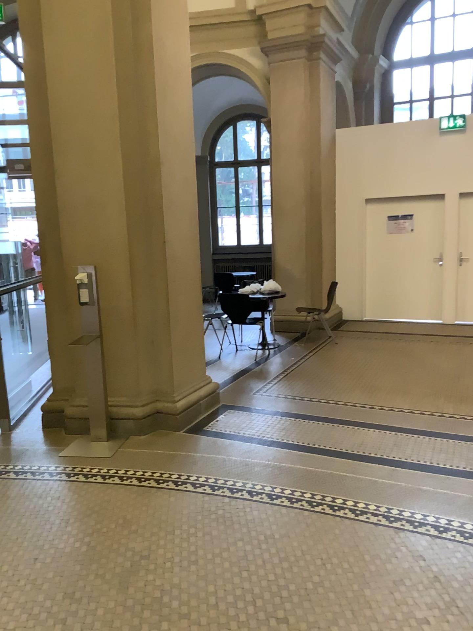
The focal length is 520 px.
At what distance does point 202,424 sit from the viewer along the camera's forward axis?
4273 mm

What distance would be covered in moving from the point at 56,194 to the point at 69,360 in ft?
4.35

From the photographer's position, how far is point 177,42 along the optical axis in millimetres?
4098

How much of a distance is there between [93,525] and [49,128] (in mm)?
2828

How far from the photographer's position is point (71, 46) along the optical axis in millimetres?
3809

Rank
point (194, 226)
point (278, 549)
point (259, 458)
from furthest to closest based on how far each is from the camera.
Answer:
point (194, 226) → point (259, 458) → point (278, 549)

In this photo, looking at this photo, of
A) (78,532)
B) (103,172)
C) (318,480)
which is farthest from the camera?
(103,172)

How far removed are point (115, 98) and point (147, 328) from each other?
173 cm

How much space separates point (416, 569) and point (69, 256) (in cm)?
315

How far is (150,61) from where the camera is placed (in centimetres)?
395

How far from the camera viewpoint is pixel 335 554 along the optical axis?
2.51 metres

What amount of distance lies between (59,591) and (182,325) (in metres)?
2.33

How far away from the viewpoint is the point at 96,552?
2.60 m

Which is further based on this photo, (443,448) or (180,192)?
(180,192)

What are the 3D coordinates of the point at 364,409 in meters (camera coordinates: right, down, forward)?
(1.08, 0.81, 4.44)

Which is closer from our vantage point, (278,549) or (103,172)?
(278,549)

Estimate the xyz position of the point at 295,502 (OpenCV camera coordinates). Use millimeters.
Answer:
(331, 1078, 2990)

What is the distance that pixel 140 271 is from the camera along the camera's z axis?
409 cm

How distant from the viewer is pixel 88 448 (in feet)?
12.6

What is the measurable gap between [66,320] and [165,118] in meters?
1.78

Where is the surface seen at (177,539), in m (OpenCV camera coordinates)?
(-0.31, 1.15, 2.68)

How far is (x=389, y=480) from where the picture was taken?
3.21 meters
